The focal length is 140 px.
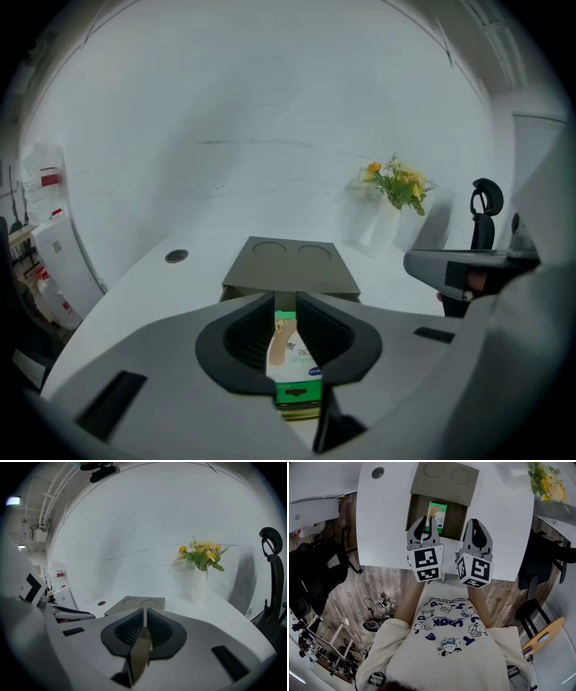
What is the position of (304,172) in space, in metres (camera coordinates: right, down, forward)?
(0.048, -0.161, 0.371)

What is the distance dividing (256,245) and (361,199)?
0.37m

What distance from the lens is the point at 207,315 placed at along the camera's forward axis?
0.07 m

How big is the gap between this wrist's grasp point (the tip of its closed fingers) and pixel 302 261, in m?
0.17

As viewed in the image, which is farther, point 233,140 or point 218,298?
point 233,140

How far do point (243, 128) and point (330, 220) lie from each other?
37.4 cm

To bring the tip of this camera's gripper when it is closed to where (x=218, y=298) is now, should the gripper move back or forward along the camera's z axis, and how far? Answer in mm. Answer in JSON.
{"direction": "forward", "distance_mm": 112}

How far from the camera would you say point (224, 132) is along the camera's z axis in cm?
30.2

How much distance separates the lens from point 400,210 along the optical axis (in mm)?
317

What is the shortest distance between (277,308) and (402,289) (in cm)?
30.3

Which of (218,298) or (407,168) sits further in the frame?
(407,168)

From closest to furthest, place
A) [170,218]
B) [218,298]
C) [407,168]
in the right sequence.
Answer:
1. [218,298]
2. [407,168]
3. [170,218]

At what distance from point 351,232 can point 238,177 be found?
1.377 ft

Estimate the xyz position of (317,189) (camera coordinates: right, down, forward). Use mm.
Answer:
(88, -120, 393)

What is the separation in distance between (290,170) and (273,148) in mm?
74

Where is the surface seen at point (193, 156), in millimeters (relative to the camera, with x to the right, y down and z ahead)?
(-266, -205, 313)

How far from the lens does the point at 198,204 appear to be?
1.200 feet

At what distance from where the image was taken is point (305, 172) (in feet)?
1.22

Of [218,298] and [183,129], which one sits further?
[183,129]

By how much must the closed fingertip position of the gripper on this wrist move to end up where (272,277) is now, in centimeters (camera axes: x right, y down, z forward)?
(-3.5, 3.0, 11.5)

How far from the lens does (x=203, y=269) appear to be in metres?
0.28

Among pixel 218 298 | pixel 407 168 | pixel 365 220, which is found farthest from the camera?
pixel 365 220

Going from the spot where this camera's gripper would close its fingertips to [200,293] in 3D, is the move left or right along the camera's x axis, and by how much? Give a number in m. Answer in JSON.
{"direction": "left", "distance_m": 0.180}

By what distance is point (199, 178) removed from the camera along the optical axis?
33.8 centimetres

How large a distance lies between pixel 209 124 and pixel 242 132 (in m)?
0.10

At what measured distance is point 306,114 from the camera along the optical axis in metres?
0.31

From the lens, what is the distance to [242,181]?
0.36 m
